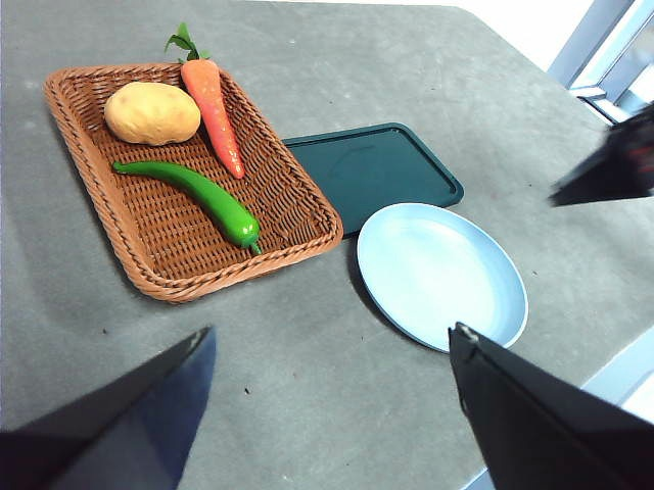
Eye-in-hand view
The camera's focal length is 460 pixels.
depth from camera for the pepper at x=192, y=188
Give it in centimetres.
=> 44.9 cm.
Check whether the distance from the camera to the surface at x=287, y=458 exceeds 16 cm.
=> Yes
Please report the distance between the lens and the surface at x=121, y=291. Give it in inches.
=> Looks like 15.7 in.
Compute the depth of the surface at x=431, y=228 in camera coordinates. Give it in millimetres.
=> Looks like 572 mm.
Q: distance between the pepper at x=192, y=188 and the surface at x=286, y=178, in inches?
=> It comes to 3.7 in.
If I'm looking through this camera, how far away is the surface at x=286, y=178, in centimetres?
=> It's roughly 47.6 cm from the lens.
